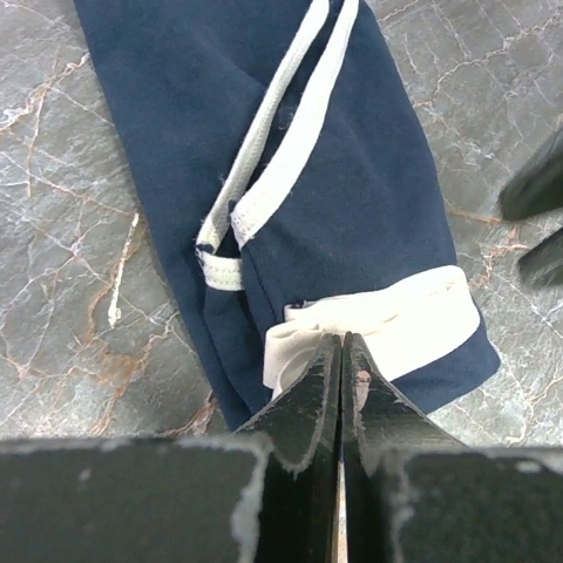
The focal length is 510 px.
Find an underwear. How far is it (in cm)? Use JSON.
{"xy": [313, 176], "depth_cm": 15.7}
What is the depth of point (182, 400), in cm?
14.6
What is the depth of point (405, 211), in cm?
16.8
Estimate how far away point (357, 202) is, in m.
0.16
